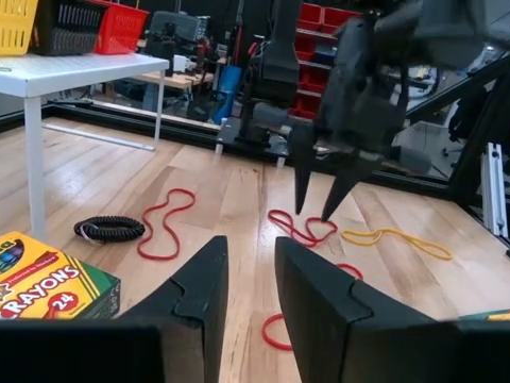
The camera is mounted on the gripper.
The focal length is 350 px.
To aim at the crayon box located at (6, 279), where should the TCP go, across and up or down?
(A) left: 14.0 cm, up: 6.3 cm
(B) left: 14.0 cm, down: 6.3 cm
(C) right: 14.0 cm, down: 6.3 cm
(D) right: 14.0 cm, up: 6.3 cm
B
What distance separates the crayon box from the camera?
(A) 8.2 cm
(B) 13.0 cm
(C) 32.4 cm
(D) 20.5 cm
D
Euclidean distance, fingertips → the black coil?
(A) 22.6 cm
(B) 40.0 cm
A
